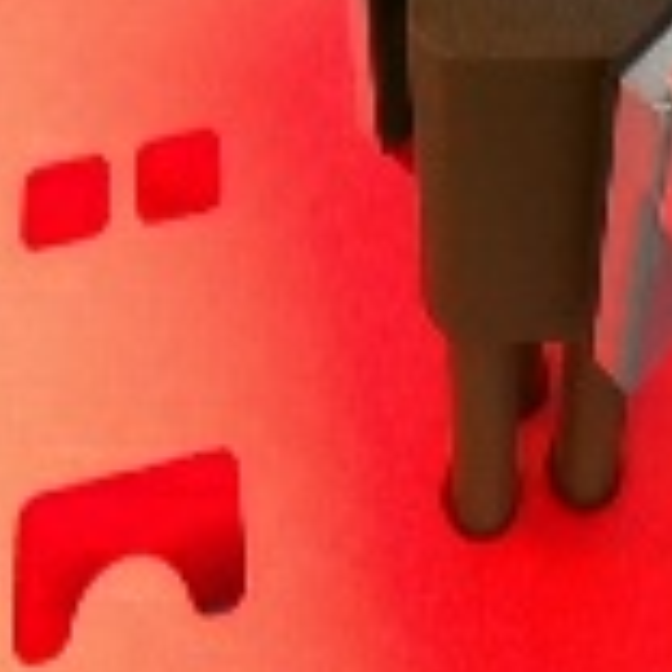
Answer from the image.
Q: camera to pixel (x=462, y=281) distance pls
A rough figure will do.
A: 14 centimetres.
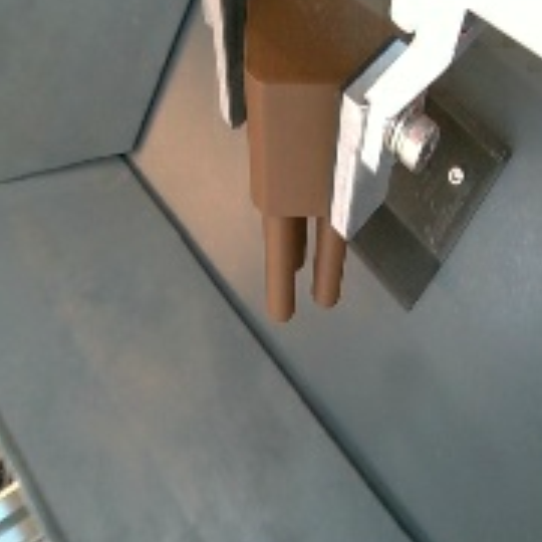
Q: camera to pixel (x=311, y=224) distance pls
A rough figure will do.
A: 40 centimetres.
